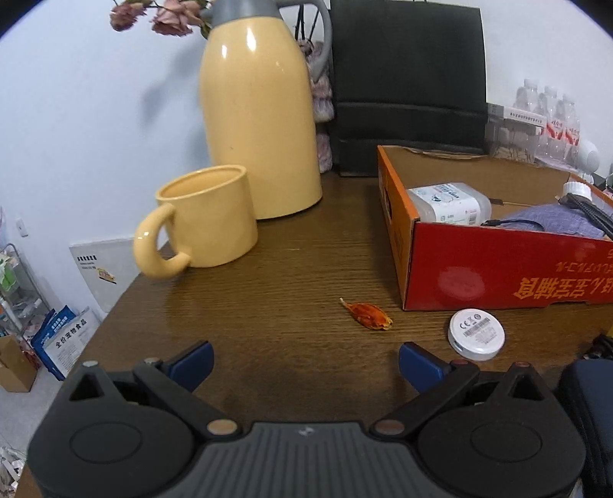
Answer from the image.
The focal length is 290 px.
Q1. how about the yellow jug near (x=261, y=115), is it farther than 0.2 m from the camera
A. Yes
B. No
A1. A. Yes

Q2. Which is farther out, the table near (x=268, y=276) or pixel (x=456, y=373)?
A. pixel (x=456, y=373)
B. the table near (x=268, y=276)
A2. B. the table near (x=268, y=276)

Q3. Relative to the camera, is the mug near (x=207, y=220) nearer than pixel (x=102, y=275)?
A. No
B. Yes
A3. B. Yes

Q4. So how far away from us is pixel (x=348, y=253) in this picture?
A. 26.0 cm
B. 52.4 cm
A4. A. 26.0 cm

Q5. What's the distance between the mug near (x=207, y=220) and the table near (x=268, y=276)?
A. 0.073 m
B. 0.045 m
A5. A. 0.073 m

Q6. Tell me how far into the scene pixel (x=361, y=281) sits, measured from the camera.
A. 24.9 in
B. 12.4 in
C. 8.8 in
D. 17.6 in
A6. C. 8.8 in

